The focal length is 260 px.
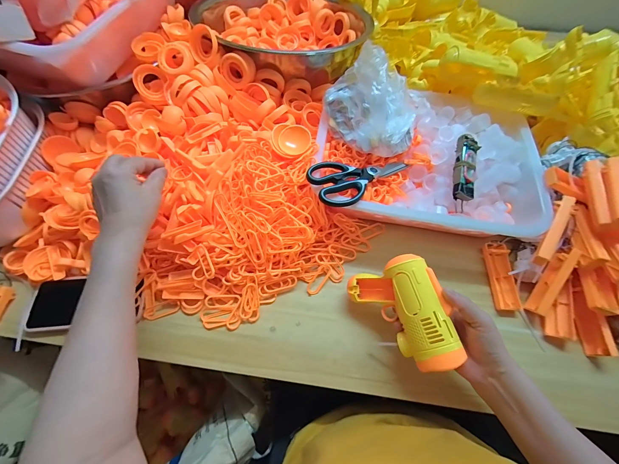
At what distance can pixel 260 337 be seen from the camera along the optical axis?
39.8 cm

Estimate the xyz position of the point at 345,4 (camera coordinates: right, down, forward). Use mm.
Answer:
(88, -555, 641)

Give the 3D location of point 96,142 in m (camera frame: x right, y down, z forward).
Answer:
(-0.396, -0.167, 0.490)

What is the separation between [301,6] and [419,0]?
0.997ft

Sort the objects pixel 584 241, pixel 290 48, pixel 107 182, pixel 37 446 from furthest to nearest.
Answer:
pixel 290 48, pixel 584 241, pixel 107 182, pixel 37 446

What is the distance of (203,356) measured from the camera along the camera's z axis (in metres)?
0.385

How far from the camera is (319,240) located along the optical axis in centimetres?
44.2

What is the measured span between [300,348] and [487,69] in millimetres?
575

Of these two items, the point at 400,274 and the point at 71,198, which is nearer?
the point at 400,274

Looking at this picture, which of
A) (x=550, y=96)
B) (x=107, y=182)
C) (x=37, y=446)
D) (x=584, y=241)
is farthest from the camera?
(x=550, y=96)

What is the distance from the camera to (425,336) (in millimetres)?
306

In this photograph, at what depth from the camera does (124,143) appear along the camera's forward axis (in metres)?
0.434

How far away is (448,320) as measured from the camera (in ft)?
1.025

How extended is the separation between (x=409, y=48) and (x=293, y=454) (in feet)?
2.666

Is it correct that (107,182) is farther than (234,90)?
No

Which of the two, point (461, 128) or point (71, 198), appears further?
point (461, 128)

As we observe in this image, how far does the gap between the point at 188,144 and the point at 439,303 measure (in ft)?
1.465

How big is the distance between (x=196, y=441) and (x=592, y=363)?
2.036 feet

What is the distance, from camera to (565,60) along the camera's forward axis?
1.472 feet

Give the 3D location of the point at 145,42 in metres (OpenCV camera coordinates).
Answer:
(-0.311, -0.360, 0.500)

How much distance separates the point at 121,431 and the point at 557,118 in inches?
31.33

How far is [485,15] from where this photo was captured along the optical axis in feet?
2.345

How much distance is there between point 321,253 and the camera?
0.440m
